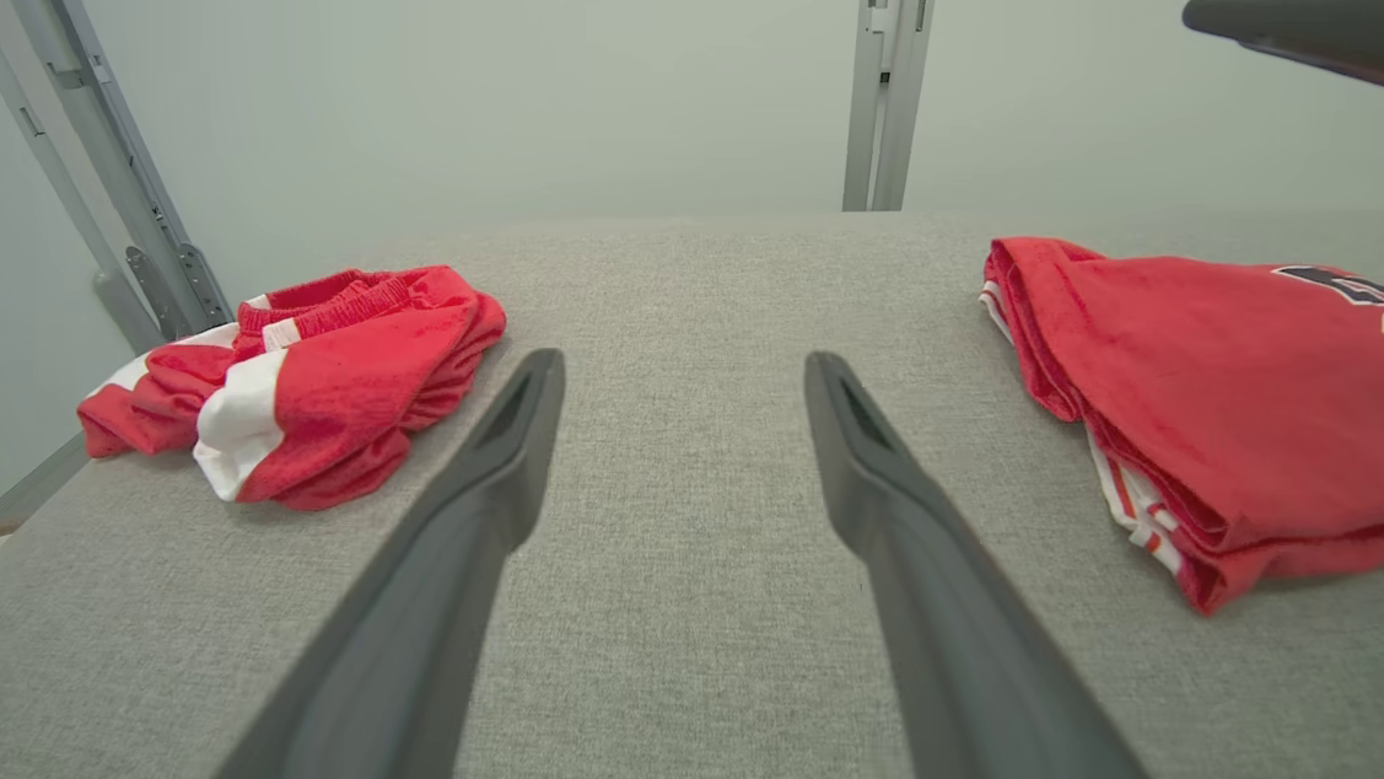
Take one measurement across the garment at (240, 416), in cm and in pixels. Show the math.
Actual span ≈ 22.5 cm
Opposite edges: (97, 458), (491, 344)
Apparent span = √((491 − 97)² + (458 − 344)²) = 410 px
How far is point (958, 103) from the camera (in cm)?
71.9
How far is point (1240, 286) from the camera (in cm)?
27.0
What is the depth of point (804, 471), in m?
0.252
